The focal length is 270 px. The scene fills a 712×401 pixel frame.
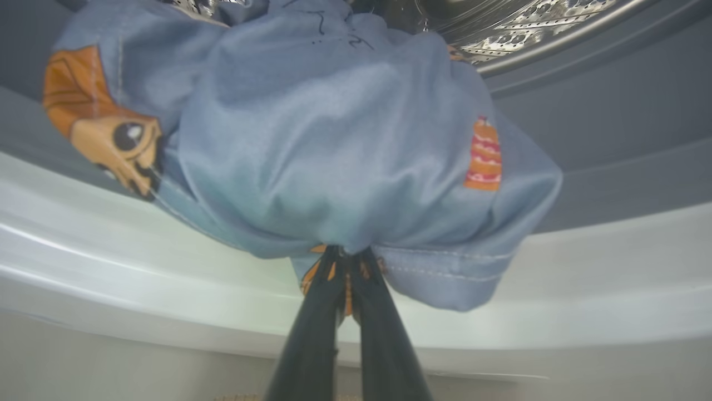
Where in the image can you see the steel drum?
(534, 22)

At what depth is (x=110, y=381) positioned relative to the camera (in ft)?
0.936

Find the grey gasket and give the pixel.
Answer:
[612,128]
